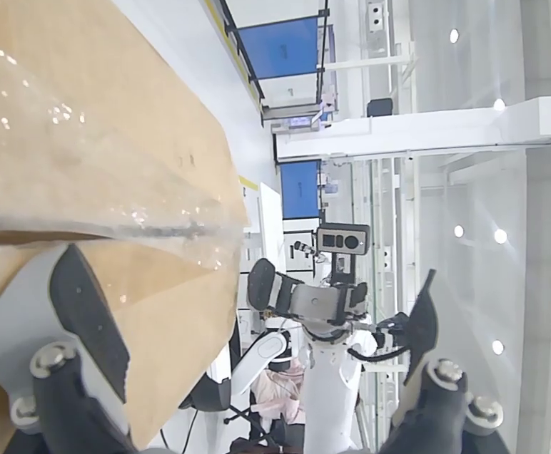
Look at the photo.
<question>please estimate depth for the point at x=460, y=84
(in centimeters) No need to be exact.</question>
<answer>Approximately 538 cm</answer>
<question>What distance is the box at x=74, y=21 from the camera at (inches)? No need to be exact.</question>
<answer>Approximately 5 in</answer>
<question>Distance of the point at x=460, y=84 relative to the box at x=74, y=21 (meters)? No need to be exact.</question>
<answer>Approximately 6.32 m</answer>
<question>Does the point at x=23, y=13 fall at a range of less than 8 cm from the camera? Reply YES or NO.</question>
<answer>NO</answer>
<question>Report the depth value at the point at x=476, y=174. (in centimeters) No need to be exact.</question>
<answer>Approximately 556 cm</answer>
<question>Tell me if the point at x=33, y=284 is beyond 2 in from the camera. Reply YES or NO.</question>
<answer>YES</answer>
